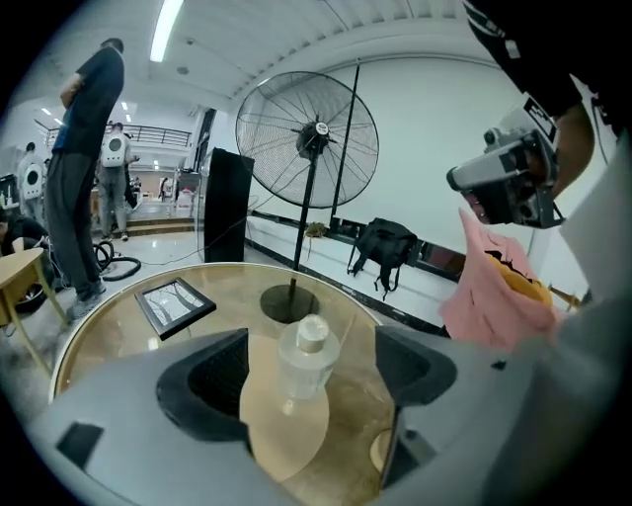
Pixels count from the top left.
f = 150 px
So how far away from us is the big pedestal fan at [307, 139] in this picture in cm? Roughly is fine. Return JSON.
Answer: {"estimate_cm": 67}
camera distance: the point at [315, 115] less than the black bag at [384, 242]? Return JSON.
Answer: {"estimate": true}
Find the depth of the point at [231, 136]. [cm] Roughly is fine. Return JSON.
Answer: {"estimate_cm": 251}
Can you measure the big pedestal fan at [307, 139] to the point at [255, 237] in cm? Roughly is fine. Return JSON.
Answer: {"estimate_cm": 180}
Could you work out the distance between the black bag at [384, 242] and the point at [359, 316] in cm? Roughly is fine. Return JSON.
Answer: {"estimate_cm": 91}
